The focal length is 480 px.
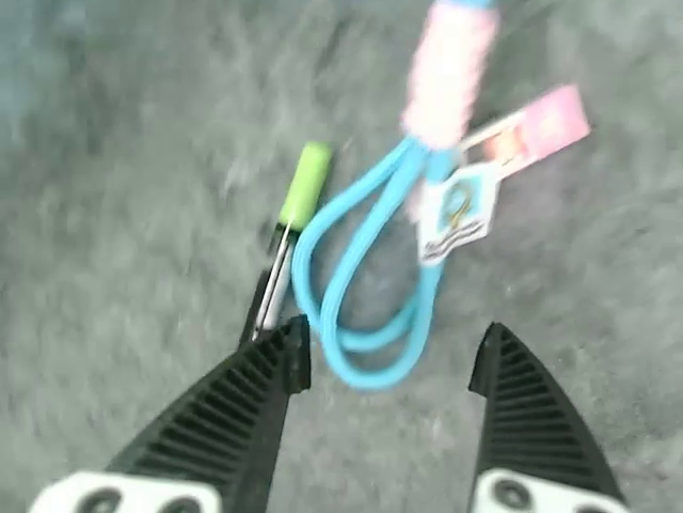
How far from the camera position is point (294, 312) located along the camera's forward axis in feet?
0.559

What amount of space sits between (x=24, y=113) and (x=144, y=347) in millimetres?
86

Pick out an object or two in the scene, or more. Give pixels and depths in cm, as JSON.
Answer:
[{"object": "pink tag", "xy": [534, 127], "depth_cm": 15.2}, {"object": "green-capped black pen", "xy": [301, 185], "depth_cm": 15.1}]

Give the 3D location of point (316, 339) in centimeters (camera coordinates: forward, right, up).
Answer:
(17.2, -1.2, -2.9)

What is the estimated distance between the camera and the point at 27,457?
0.589 feet

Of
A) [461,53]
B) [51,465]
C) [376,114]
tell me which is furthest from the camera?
[51,465]

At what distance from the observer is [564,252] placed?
0.550 ft

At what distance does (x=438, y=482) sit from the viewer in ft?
0.606

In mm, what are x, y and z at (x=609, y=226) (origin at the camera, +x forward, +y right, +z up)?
(166, 89, 11)

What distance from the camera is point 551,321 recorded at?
0.173 meters

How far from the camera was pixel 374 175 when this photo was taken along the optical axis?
0.512 ft

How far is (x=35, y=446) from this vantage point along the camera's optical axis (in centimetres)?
17.8

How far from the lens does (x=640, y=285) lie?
0.171 meters

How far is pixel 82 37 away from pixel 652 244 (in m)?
0.199

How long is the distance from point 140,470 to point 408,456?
0.125 metres

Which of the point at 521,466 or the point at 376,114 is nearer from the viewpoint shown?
the point at 521,466

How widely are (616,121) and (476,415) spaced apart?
0.113 metres

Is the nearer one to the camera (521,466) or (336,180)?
(521,466)
